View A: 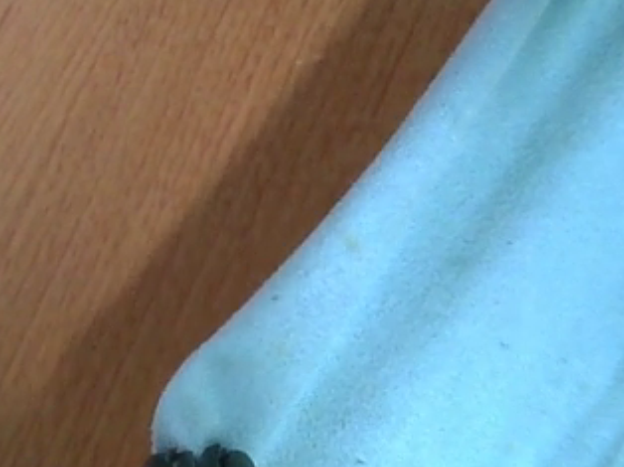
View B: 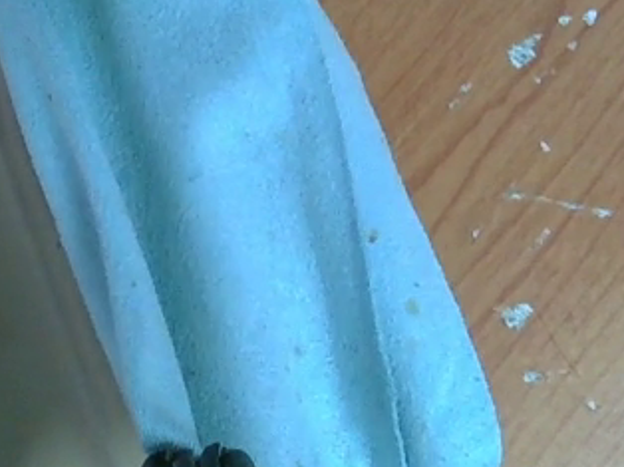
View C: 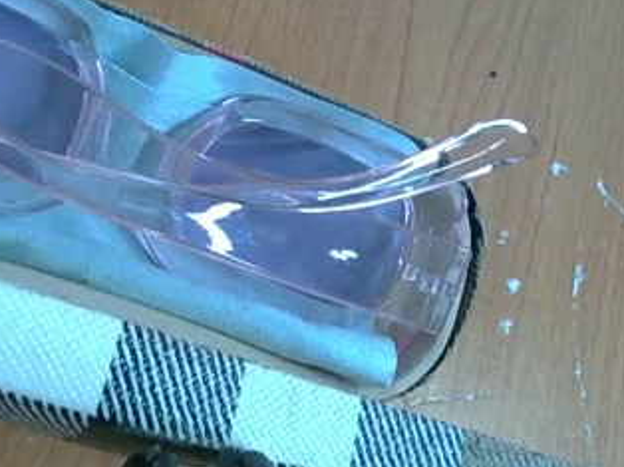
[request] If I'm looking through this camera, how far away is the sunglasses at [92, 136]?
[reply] 13.0 centimeters, roughly.
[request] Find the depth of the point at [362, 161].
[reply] Estimated at 14.9 centimeters.
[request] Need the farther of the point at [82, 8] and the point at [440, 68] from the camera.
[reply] The point at [440, 68] is the more distant one.
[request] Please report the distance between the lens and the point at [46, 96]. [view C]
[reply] Roughly 12.7 centimeters.
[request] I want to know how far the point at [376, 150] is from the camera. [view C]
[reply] Its depth is about 15.1 centimeters.
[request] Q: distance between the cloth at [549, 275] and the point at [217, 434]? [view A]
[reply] 5.3 centimeters
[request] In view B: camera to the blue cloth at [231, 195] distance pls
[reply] About 11.2 centimeters from the camera.
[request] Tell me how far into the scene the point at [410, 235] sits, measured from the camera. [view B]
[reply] 11.5 centimeters.
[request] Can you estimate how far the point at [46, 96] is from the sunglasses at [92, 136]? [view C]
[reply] It comes to 1.0 centimeters.
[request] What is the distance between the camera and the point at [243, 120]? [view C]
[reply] 14.0 centimeters or so.
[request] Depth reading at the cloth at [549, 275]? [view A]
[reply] Its depth is about 11.8 centimeters.
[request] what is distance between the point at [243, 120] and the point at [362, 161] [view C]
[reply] It comes to 2.4 centimeters.
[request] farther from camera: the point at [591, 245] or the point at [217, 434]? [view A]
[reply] The point at [591, 245] is farther.
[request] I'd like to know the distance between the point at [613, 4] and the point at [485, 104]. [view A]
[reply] roughly 2.7 centimeters
